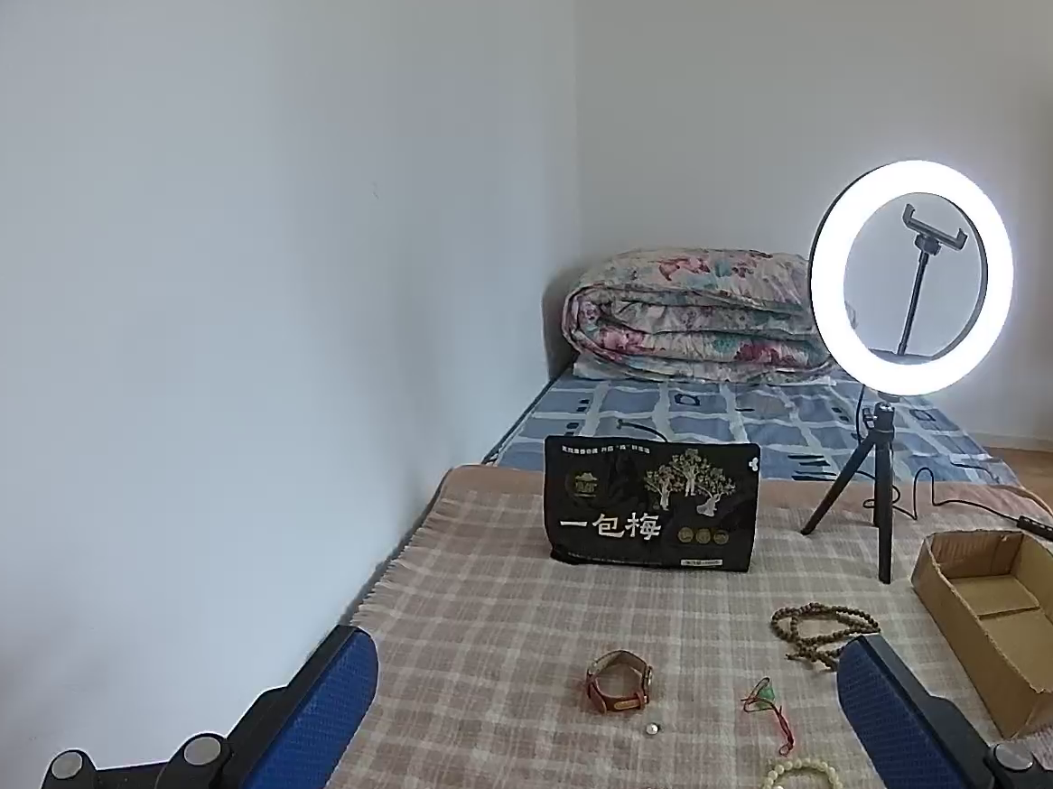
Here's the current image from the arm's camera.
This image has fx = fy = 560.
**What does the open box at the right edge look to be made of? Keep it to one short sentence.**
It looks like brown cardboard.

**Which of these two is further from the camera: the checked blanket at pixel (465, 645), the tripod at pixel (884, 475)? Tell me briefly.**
The tripod.

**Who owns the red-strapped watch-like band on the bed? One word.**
Unknown

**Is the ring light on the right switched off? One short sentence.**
No, the ring light is on and glowing white.

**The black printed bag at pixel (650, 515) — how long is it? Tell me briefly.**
Best guess, 23.9 centimeters.

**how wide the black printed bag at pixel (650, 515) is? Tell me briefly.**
Roughly 14.8 centimeters.

